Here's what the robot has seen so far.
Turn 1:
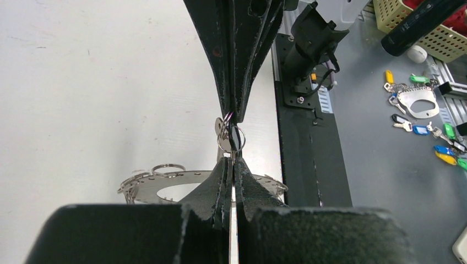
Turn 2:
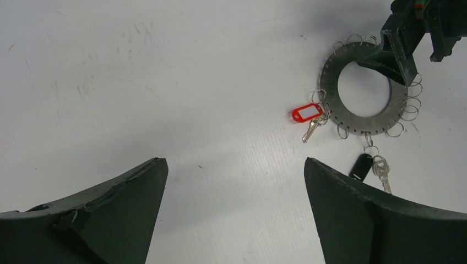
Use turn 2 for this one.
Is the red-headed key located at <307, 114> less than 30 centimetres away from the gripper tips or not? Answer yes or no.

Yes

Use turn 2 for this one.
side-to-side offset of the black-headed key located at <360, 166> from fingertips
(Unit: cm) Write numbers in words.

Right eighteen centimetres

